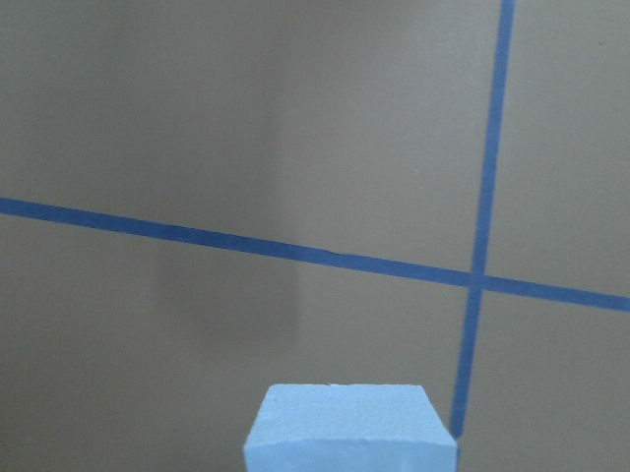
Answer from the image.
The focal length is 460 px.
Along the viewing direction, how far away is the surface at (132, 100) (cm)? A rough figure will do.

30 cm.

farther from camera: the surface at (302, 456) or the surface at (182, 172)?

The surface at (182, 172).

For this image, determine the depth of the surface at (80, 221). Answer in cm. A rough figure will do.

29 cm.

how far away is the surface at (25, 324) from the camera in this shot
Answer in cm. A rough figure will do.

28 cm.

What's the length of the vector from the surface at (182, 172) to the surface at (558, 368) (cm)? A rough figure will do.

28 cm.

